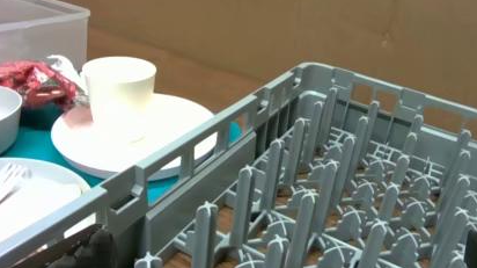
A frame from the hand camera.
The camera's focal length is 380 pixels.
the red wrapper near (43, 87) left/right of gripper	left
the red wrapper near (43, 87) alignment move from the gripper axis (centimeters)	27.9 to the left, 8.2 down
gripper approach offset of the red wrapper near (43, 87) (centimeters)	31.5
